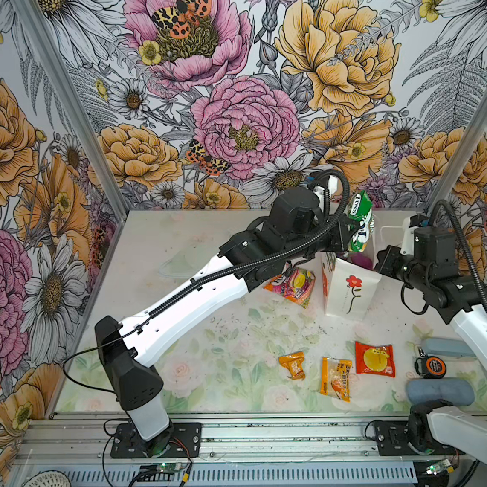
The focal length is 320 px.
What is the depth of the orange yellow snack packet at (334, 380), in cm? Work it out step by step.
Opposite edges: (319, 379), (350, 380)
Actual size ≈ 7.9 cm
Size in pixels = sqrt((350 - 319)^2 + (380 - 379)^2) = 31 px
Depth = focal length * actual size / size in pixels = 320 * 7.9 / 31 = 81.5 cm
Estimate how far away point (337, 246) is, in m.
0.57
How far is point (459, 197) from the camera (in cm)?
112.3
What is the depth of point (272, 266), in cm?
48.6
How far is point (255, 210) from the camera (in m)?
1.27
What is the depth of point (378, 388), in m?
0.84
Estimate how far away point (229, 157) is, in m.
1.09
